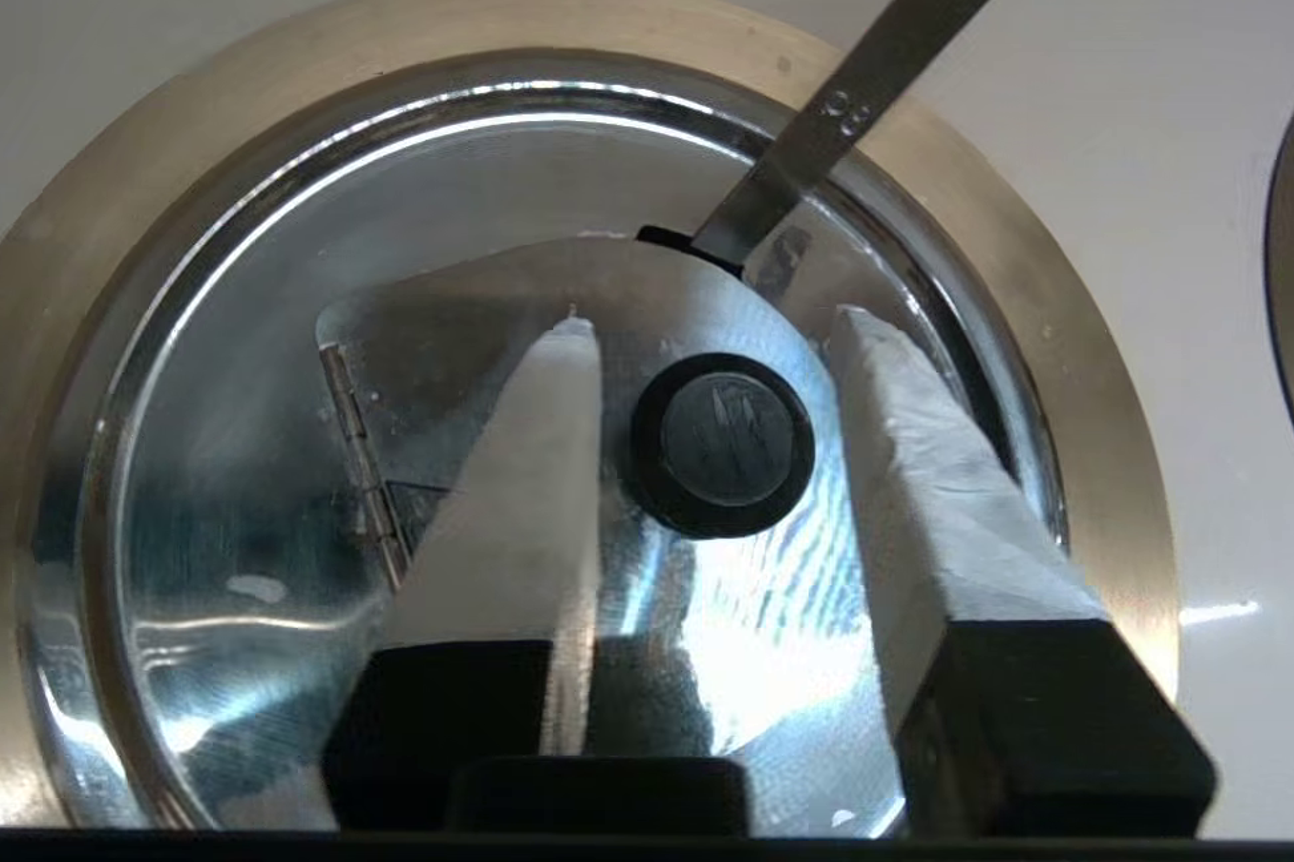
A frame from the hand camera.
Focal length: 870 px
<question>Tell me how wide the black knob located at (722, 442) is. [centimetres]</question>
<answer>4.3 cm.</answer>
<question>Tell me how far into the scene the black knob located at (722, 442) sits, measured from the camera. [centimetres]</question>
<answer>19.8 cm.</answer>
